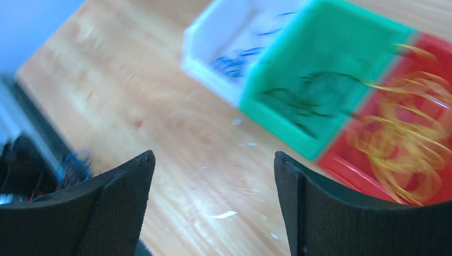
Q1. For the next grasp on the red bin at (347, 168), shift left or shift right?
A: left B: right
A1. B

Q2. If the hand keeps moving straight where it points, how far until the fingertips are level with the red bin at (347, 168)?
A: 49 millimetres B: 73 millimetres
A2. A

